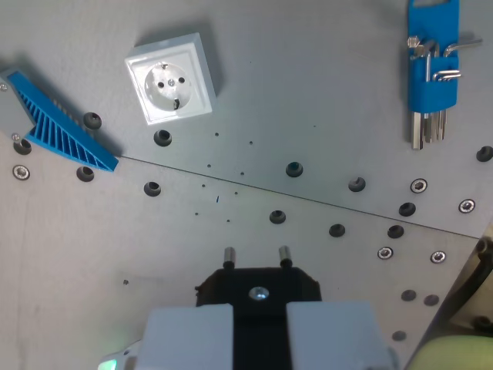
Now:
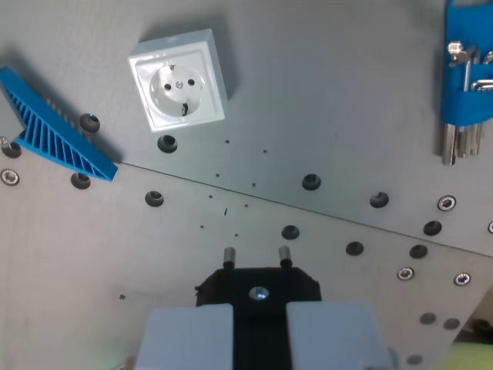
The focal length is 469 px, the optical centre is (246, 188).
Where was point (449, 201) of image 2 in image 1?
[421, 184]
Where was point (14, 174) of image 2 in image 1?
[25, 170]
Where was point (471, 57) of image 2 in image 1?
[431, 51]
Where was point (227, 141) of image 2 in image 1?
[217, 134]
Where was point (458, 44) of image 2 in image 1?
[415, 38]
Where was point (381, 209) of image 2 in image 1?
[359, 193]
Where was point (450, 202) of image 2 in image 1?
[422, 184]
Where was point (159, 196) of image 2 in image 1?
[157, 186]
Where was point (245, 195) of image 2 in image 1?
[234, 183]
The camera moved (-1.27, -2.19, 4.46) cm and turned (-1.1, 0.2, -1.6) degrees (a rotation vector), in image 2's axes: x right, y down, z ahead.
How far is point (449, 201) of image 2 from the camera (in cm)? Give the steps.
Match in image 1: (421, 184)
Lens distortion: small
With the camera's turn undone = (421, 184) rotated by (1.1, -0.2, 1.6) degrees = (419, 180)
Parallax in x = 419 - 449 = -30 px
Pixels from centre = 419 - 246 = 173 px
Depth = (focal length · move right - pixels from centre · move ahead) / parallax = (469 · (-1.27) - 173 · 4.46) / (-30) = (-595.63 - 771.58) / (-30) = -1367.21 / (-30) = 45.6 cm
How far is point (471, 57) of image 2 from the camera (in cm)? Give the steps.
Match in image 1: (431, 51)
Lens distortion: small
With the camera's turn undone = (431, 51) rotated by (1.1, -0.2, 1.6) degrees = (434, 47)
Parallax in x = 434 - 471 = -37 px
Pixels from centre = 434 - 246 = 188 px
Depth = (focal length · move right - pixels from centre · move ahead) / parallax = (469 · (-1.27) - 188 · 4.46) / (-37) = (-595.63 - 838.48) / (-37) = -1434.11 / (-37) = 38.8 cm
